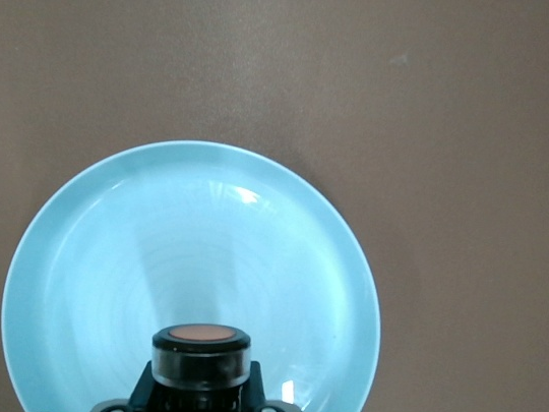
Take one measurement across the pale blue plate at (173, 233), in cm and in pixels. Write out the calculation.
Physical size ≈ 17.8 cm
Opposite edges: (6, 283), (373, 283)
Size in pixels = 373 - 6 = 367 px
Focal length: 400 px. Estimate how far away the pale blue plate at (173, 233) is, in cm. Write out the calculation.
Distance = focal length · physical size / size in pixels = 400 · 17.8 / 367 = 19.4 cm
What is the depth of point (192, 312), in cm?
20.5
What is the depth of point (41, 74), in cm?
20.0
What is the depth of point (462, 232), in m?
0.20
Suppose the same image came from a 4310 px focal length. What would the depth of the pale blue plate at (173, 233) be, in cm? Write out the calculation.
Distance = focal length · physical size / size in pixels = 4310 · 17.8 / 367 = 209.0 cm
